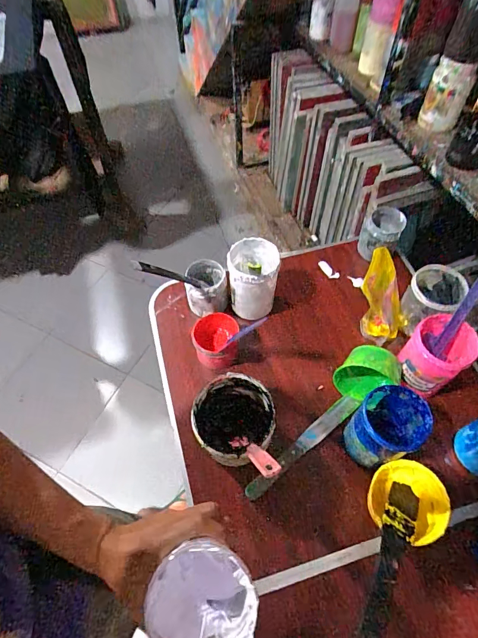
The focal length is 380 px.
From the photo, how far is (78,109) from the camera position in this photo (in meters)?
1.536

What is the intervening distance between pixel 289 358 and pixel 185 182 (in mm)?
1535

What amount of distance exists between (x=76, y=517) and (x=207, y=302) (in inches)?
17.59

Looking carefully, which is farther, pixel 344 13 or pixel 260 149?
pixel 260 149

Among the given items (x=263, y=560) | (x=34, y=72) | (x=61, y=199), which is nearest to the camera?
(x=263, y=560)

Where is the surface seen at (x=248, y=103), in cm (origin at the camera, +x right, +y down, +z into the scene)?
(5.1, -118.4, 210.8)

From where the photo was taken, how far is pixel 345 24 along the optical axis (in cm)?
124.5

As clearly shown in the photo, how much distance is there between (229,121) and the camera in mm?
2310

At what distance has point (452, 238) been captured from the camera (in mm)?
990

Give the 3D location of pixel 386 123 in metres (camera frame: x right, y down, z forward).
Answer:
(0.457, -0.604, 1.184)

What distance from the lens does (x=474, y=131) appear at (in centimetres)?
91.4

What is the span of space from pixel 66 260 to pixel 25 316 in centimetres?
30.5

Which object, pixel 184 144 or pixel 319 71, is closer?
pixel 319 71

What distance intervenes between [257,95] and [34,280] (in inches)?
56.82

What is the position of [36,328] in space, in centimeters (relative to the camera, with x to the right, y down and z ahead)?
(-87.7, 4.2, 165.7)

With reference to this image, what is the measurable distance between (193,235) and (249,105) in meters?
0.788

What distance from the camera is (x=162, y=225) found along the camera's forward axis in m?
2.049

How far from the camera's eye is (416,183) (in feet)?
3.715

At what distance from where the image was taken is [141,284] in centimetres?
163.0

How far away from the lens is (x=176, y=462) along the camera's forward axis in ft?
4.743

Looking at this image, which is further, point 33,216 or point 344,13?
point 33,216

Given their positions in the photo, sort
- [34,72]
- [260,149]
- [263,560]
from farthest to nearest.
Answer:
[260,149]
[34,72]
[263,560]

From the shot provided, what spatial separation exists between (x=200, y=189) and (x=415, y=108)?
1.129 meters
